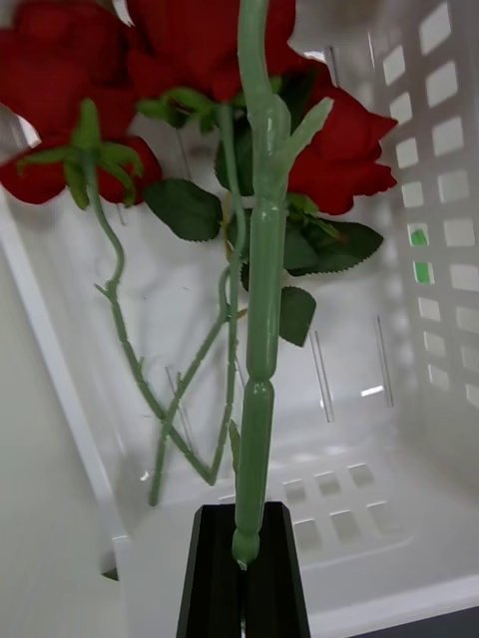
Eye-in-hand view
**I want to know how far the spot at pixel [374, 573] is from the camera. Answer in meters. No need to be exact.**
~0.22 metres.

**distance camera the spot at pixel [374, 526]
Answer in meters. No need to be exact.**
~0.24 metres.

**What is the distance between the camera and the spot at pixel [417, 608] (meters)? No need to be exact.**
~0.20 metres.

